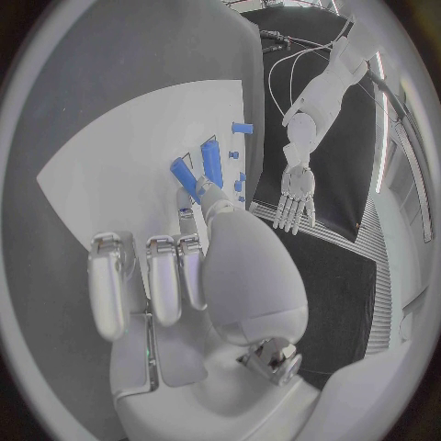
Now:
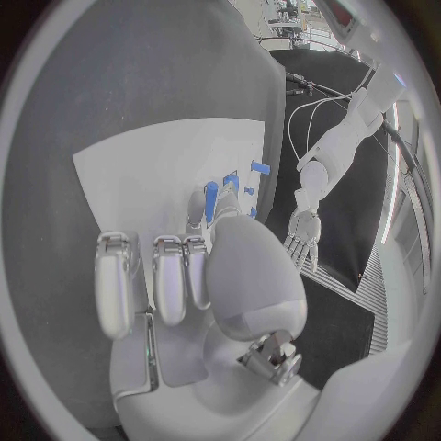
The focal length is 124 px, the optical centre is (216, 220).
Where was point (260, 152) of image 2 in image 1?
[241, 112]
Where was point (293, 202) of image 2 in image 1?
[283, 158]
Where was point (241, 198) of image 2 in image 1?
[225, 165]
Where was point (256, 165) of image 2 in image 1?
[238, 126]
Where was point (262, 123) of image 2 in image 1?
[239, 82]
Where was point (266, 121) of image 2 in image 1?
[244, 80]
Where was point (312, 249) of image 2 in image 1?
[308, 203]
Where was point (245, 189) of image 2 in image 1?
[230, 154]
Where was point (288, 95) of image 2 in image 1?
[265, 52]
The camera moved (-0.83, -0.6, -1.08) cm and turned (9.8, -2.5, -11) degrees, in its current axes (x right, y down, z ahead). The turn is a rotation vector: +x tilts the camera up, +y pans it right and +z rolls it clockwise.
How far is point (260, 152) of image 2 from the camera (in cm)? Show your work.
Same point in image 1: (241, 112)
Lens distortion: too large to triangulate
Depth by eye ≈ 32.3 cm
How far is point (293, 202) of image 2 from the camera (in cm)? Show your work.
Same point in image 1: (283, 158)
Lens distortion: too large to triangulate
Depth by eye ≈ 77.1 cm
